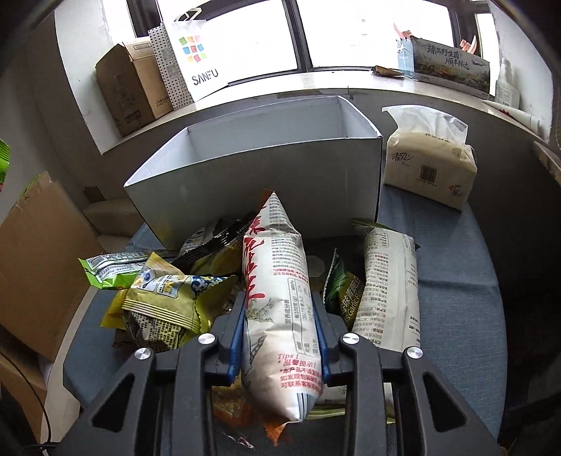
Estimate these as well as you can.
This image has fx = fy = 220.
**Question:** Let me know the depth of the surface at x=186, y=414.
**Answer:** 1.6 in.

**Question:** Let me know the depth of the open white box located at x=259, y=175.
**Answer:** 7.7 in.

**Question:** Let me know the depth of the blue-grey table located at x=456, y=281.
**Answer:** 6.7 in.

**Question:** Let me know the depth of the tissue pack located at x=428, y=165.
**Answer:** 8.8 in.

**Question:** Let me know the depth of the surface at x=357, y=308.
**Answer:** 6.4 in.

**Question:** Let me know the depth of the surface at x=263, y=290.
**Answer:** 3.9 in.

